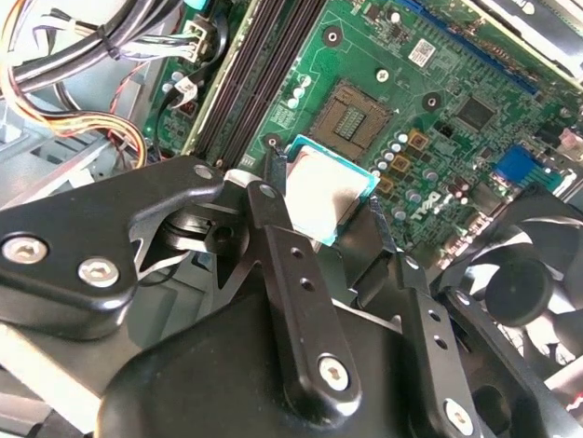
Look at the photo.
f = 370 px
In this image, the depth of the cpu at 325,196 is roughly 14.8 cm.
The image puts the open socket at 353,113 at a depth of 23.8 cm.
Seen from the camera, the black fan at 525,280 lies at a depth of 18.2 cm.
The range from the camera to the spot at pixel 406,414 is 7.2 cm.
